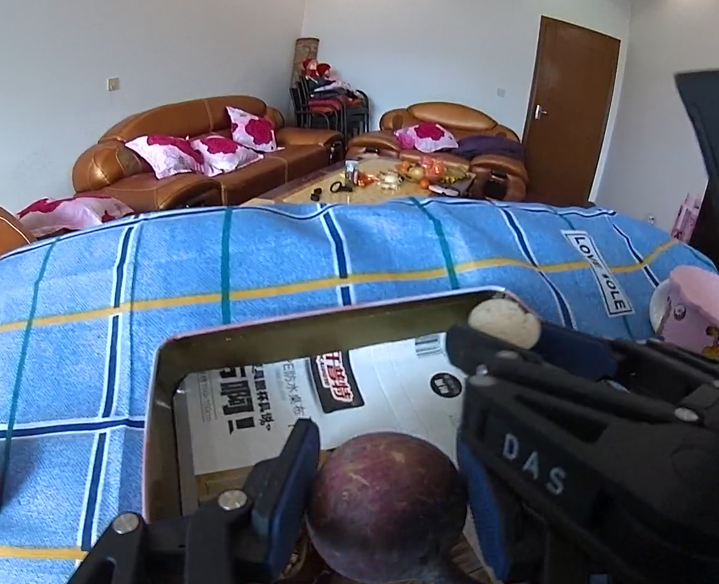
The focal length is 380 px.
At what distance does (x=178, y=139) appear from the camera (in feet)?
6.424

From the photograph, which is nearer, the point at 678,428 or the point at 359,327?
the point at 678,428

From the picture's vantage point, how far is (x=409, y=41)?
3.345 meters

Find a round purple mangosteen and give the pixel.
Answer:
(388, 512)

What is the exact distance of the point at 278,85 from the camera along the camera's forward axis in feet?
11.429

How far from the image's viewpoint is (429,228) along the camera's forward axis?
27.3 cm

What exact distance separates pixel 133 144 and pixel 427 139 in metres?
2.280

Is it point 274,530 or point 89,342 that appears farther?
point 89,342

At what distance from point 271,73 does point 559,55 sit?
116.14 inches

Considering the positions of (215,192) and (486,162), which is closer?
(215,192)

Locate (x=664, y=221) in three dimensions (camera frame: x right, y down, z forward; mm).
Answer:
(2438, -661, 2250)

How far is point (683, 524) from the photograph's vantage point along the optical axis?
0.032 metres

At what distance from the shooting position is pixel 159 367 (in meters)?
0.148

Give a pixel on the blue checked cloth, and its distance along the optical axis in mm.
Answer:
(93,307), 206 mm

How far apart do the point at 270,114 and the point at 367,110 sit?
111.1 centimetres

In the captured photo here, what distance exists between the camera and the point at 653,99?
2.271 m

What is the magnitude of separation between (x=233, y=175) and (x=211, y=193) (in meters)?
0.275

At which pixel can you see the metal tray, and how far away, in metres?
(154,406), 0.130 metres

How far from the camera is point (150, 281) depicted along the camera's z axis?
8.73 inches

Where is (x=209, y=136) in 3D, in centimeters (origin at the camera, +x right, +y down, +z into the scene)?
(-102.0, -106.8, 224.2)
